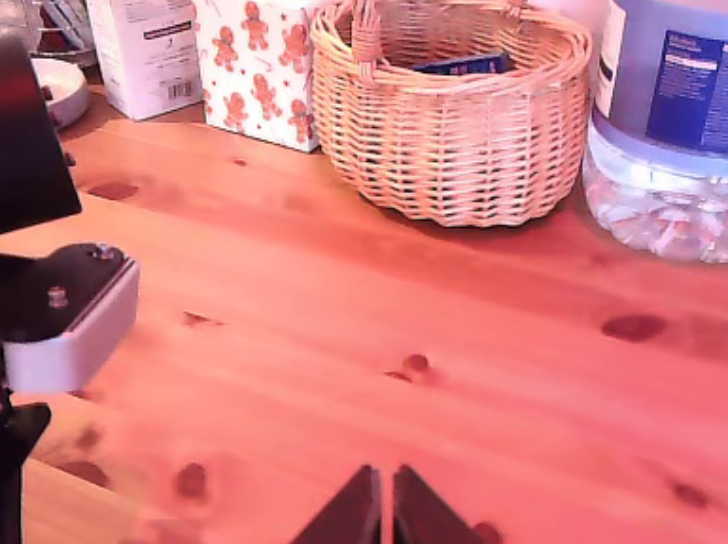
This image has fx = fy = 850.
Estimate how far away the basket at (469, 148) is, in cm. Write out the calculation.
Physical size: about 19.4 cm
Edge pixels: (312, 40), (590, 40)
Size in pixels = 590 - 312 = 278 px
Distance from the camera = focal length * physical size / size in pixels = 850 * 19.4 / 278 = 59.3 cm
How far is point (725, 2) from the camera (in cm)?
49.1
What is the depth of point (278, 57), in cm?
68.1
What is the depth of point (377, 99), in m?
0.572
